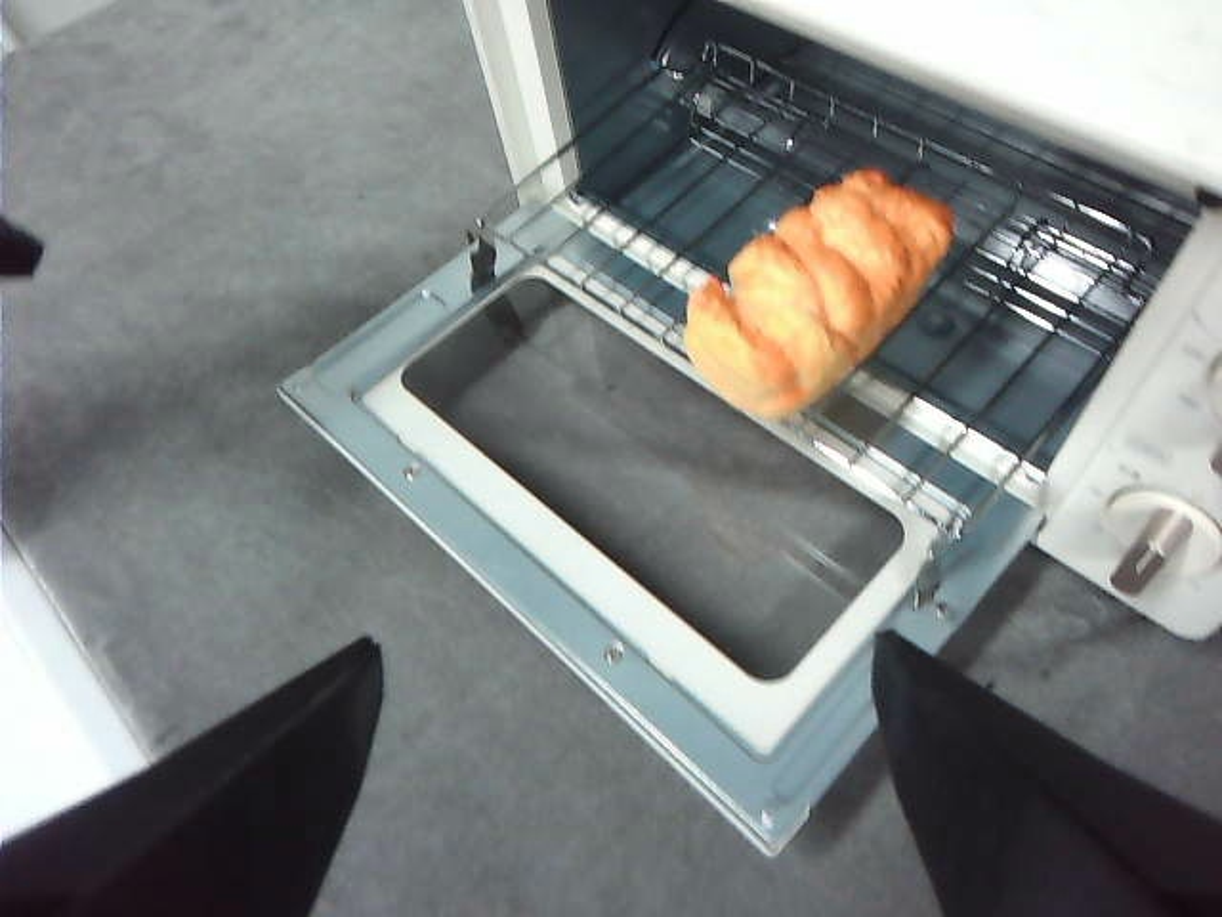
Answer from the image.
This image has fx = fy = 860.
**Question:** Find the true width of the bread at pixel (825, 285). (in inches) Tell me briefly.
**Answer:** Best guess: 2.2 in.

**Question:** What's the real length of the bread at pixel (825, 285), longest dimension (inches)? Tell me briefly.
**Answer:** It's 4.1 in long.

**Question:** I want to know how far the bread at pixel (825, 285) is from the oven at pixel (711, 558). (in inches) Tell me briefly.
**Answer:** That's roughly 5.2 in.

